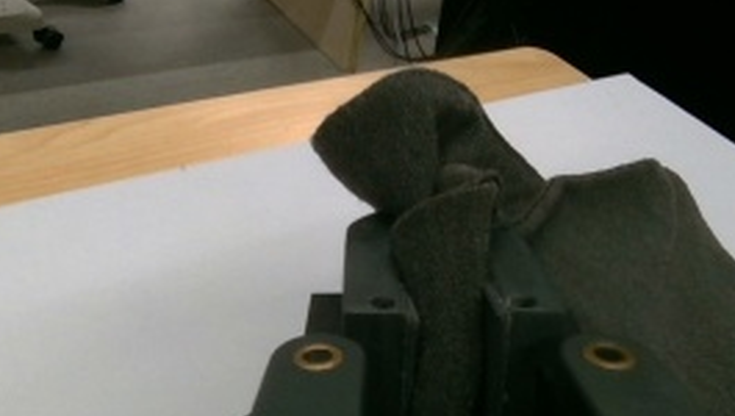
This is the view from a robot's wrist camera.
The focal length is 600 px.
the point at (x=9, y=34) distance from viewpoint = 161.3 centimeters.
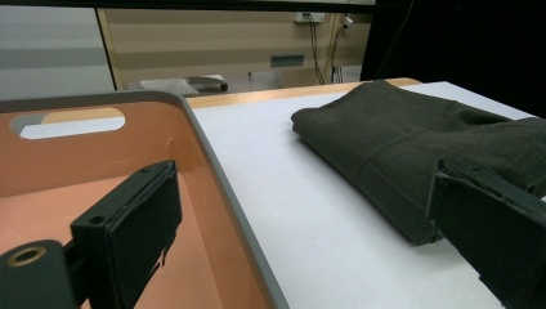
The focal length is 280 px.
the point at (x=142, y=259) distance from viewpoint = 7.3 centimeters.
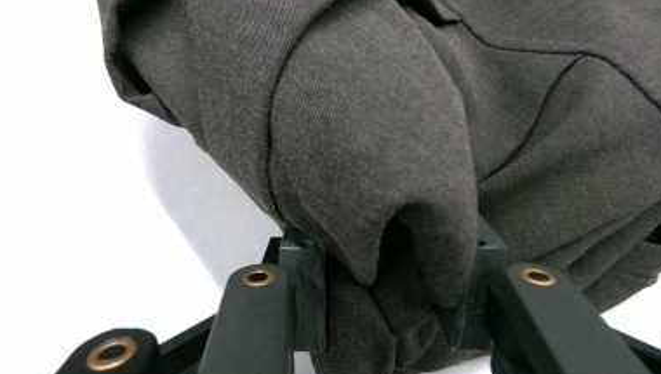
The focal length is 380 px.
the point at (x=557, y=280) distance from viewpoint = 6.9 centimeters.
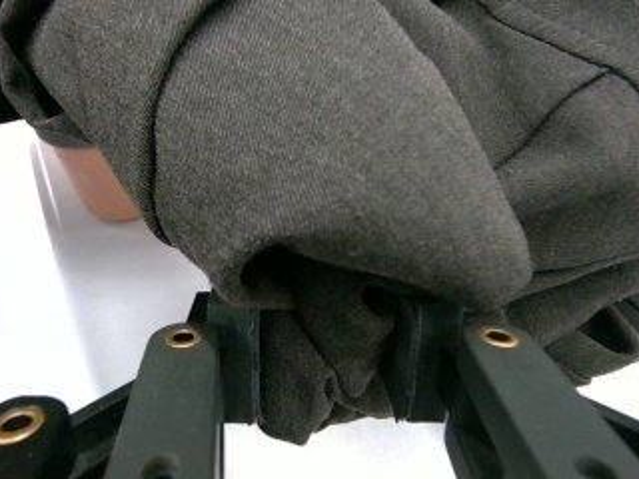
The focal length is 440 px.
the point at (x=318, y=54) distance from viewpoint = 6.4 centimeters.
